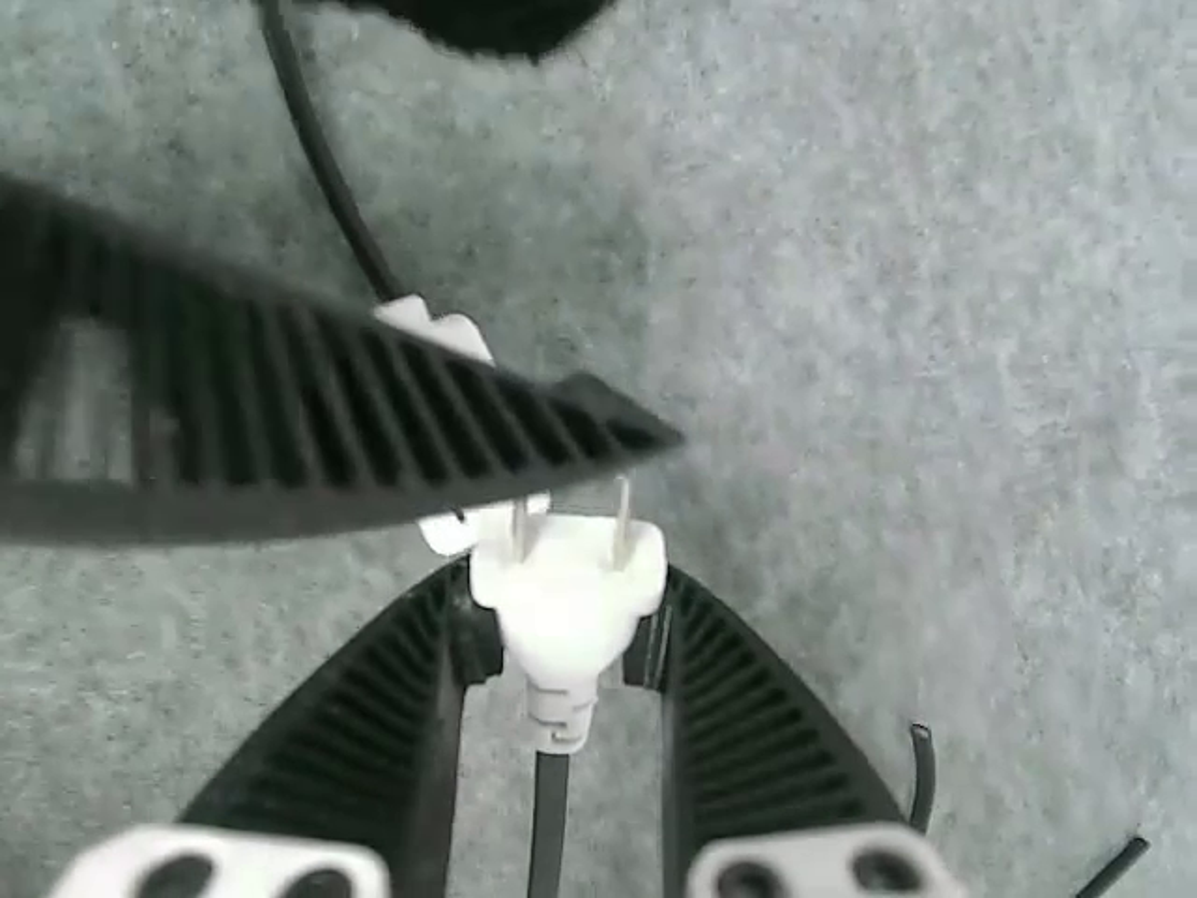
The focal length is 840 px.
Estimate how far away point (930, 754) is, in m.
0.262
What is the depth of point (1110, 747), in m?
0.283
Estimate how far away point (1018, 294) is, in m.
0.252
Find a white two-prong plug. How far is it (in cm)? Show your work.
Position in the image: (571, 580)
Opposite edges: (503, 645), (667, 576)
Span in the image = √((667 - 503)² + (645 - 576)²) = 178 px
Physical span ≈ 2.4 cm
Depth = focal length · physical span / span in the image = 840 · 2.4 / 178 = 11.3 cm
